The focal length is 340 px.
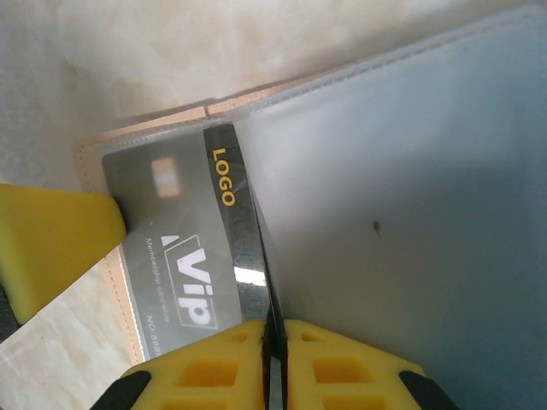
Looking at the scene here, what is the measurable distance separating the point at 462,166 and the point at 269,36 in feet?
0.174

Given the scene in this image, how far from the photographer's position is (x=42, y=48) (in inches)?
5.20

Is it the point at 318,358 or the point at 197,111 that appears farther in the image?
the point at 197,111

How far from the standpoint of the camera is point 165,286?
0.114 m

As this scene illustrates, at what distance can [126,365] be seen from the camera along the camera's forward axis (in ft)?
0.493

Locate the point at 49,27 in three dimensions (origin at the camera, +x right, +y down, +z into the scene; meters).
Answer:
(-0.085, -0.069, 0.126)

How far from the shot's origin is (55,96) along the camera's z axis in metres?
0.134

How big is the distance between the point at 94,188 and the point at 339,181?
101mm

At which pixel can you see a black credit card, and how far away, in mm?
(171,248), 107 mm

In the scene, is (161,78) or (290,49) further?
(161,78)

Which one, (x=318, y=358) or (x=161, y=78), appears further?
(x=161, y=78)

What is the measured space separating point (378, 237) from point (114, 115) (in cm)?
9.9

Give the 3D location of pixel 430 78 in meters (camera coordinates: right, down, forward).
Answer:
(0.030, -0.025, 0.065)

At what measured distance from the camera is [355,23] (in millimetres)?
70

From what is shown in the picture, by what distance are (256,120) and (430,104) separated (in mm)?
39

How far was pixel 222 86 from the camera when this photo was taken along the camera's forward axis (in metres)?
0.091

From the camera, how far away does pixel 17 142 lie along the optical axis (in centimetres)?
15.9

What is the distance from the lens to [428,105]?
0.065 meters
